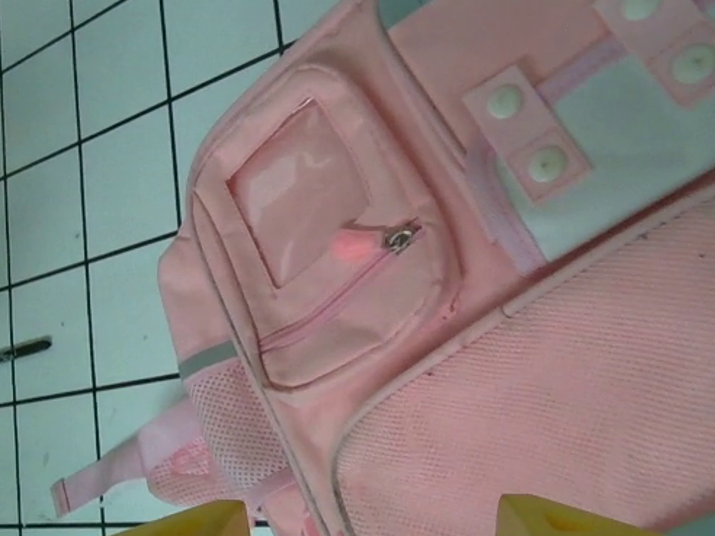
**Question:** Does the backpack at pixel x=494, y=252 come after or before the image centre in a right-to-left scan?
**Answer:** Before

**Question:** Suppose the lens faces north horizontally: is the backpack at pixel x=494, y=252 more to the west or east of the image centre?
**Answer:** East

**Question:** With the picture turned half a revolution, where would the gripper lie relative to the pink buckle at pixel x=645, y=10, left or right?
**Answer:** Right

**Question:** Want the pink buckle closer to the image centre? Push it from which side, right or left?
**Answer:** Right

